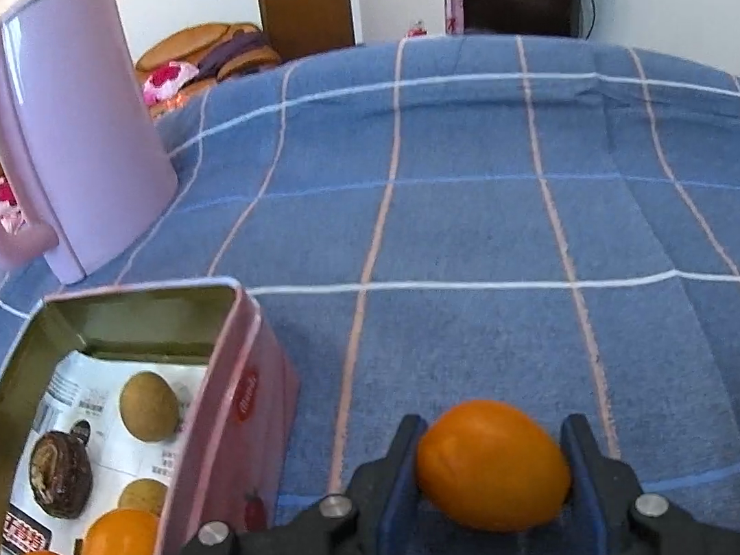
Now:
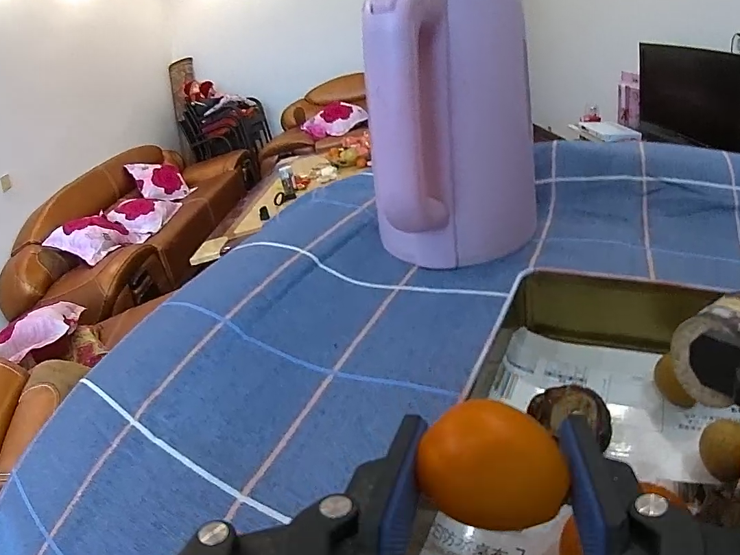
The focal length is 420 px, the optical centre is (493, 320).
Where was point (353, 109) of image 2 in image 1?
[181, 67]
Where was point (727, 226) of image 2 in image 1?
[382, 136]
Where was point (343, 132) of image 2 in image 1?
[170, 93]
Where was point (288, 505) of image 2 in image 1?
out of view
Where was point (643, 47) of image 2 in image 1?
out of view
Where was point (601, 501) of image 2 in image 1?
on the gripper
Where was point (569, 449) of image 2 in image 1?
on the gripper
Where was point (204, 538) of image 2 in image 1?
on the gripper
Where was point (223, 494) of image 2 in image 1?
out of view
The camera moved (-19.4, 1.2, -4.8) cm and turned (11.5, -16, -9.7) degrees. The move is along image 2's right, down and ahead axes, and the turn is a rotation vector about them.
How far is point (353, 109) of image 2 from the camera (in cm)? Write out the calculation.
Match in image 1: (181, 67)
Lens distortion: too large to triangulate
Estimated depth ≈ 289.8 cm
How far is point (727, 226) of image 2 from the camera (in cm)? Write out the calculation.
Match in image 1: (382, 136)
Lens distortion: too large to triangulate
Estimated depth ≈ 33.1 cm
